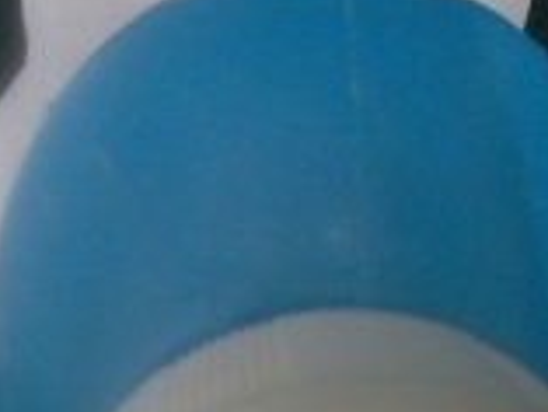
Pixel (382, 193) is how far from the camera?
[a] 0.116 m
[b] 0.238 m
[c] 0.081 m
[d] 0.166 m
c
So how far away from us is pixel (350, 267) in this picture?
[a] 0.040 m
[b] 0.077 m
[c] 0.011 m
[d] 0.021 m
b
How far away does pixel (106, 399) sit from the point where this was shot?
[a] 0.076 m
[b] 0.040 m
[c] 0.021 m
a
If I'm looking through this camera, how far away is pixel (476, 357)?
[a] 0.070 m
[b] 0.049 m
a
Checking: how far is pixel (232, 78) from my camera right now?
[a] 0.086 m
[b] 0.051 m
a
How far is pixel (417, 315) from me, looking through this camera?
[a] 0.138 m
[b] 0.024 m
[c] 0.077 m
[d] 0.042 m
c
